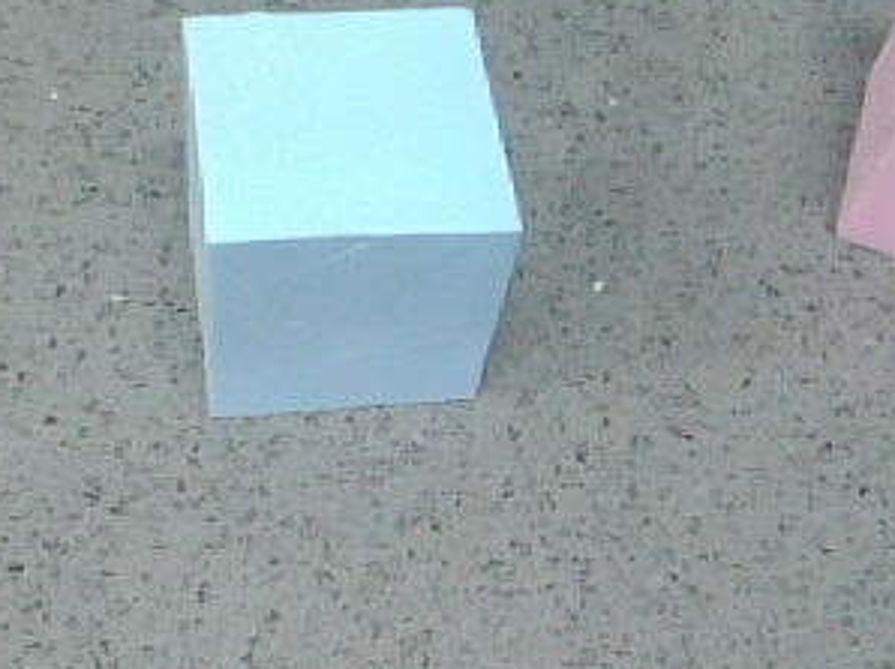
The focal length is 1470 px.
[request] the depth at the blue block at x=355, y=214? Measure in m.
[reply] 0.276 meters
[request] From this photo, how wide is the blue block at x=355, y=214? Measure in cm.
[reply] 6.1 centimeters
